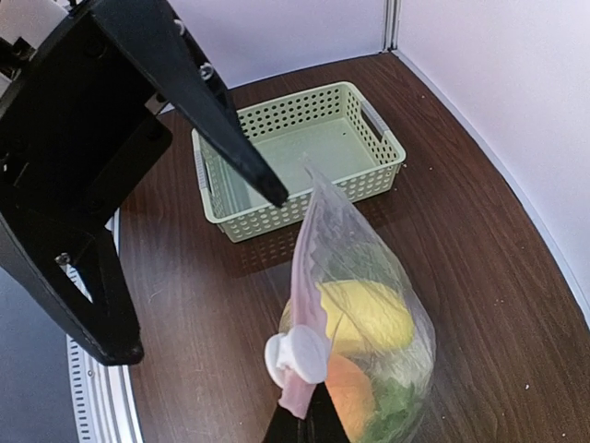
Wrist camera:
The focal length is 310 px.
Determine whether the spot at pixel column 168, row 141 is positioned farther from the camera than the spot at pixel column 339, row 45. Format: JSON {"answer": false}
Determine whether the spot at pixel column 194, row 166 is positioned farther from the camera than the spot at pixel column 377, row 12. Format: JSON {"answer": false}
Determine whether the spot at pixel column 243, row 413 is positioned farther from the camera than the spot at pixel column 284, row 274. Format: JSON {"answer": false}
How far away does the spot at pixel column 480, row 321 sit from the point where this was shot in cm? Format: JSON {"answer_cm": 37.7}
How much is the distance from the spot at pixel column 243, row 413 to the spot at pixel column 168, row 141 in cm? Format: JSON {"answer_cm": 36.2}
